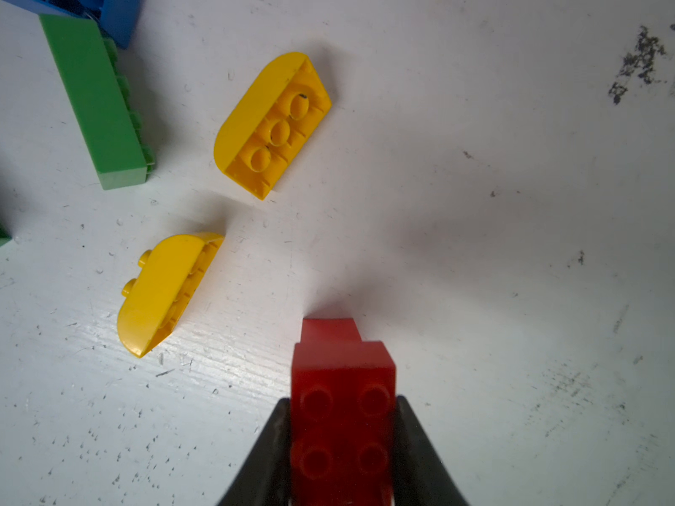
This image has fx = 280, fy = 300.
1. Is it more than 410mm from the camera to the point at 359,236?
No
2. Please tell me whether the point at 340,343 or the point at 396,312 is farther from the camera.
Seen from the camera, of the point at 340,343 and the point at 396,312 the further one is the point at 396,312.
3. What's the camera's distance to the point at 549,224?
The camera is separated from the point at 549,224 by 187mm.
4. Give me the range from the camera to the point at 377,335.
In camera coordinates, the point at 377,335 has a depth of 184mm.
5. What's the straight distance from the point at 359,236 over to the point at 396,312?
The distance of the point at 359,236 from the point at 396,312 is about 52mm.
